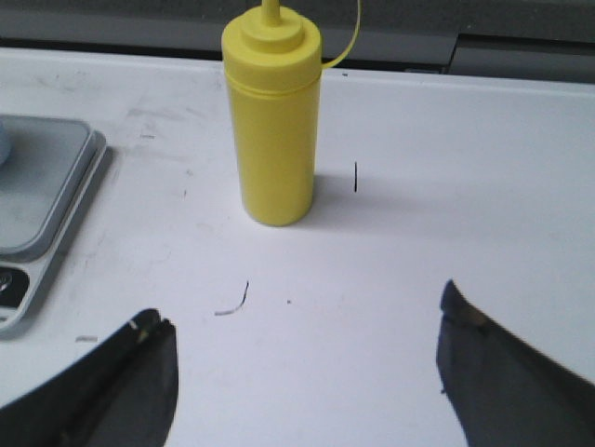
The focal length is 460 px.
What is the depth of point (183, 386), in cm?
31.3
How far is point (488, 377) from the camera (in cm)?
8.7
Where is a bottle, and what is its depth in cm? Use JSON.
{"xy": [271, 46], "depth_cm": 26.3}
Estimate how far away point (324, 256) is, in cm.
37.6
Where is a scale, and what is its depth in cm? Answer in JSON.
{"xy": [52, 169], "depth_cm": 37.8}
